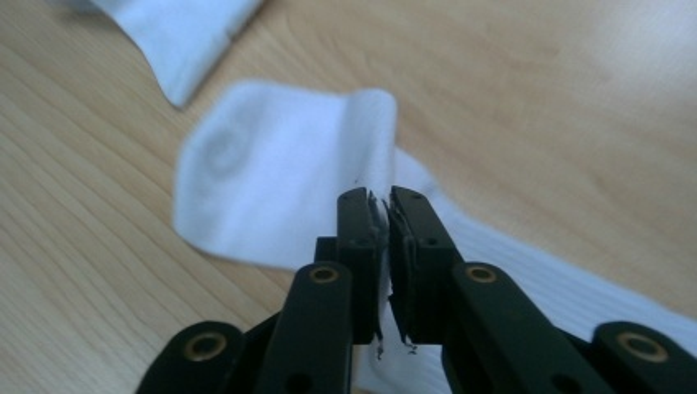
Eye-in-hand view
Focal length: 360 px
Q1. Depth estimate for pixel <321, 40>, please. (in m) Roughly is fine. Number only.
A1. 0.19

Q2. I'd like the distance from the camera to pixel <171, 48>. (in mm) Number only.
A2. 187

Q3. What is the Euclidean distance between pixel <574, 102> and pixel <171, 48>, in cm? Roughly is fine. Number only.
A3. 20

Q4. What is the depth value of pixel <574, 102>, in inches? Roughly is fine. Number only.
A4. 6

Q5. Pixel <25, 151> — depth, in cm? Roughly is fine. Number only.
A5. 18

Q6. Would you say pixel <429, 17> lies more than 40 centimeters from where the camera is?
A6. No

